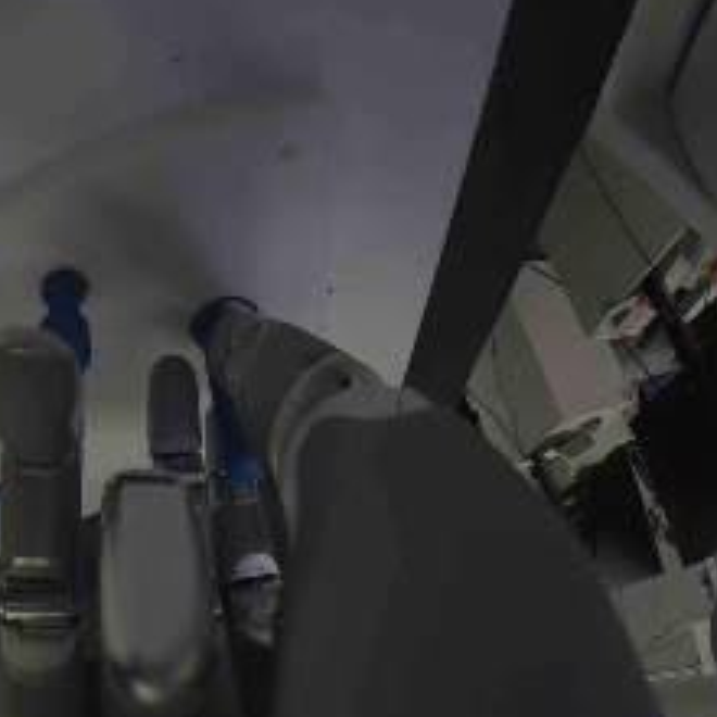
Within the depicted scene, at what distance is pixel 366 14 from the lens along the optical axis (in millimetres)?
94

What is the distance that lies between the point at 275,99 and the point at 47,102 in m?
0.05

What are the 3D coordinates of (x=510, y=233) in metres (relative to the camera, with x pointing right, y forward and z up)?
(0.063, 0.180, 0.044)

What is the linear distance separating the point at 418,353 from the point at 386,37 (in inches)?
5.57

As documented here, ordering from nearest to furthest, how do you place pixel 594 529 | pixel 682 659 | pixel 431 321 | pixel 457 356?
pixel 431 321
pixel 457 356
pixel 594 529
pixel 682 659

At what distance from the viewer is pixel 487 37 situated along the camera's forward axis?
0.357 feet

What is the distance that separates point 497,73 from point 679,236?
93.7 cm

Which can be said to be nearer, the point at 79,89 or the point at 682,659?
the point at 79,89

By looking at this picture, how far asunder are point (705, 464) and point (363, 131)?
44.15 inches

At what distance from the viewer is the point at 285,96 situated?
0.10m

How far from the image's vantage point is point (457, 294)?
19.9 centimetres

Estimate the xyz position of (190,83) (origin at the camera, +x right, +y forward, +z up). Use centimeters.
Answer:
(-3.5, 8.8, 5.0)

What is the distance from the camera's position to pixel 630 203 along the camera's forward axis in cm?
87.5

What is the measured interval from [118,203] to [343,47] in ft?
0.19

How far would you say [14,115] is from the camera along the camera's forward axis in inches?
2.84

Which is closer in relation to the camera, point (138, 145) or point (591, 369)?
point (138, 145)

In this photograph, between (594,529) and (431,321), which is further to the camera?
(594,529)

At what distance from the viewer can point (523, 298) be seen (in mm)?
1461

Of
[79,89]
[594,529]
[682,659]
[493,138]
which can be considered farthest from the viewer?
[682,659]

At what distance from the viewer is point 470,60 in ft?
0.37

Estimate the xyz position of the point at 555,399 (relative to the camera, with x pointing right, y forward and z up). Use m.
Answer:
(0.630, 1.340, -0.081)

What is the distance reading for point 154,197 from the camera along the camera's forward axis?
97 millimetres

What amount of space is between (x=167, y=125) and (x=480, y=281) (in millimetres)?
147
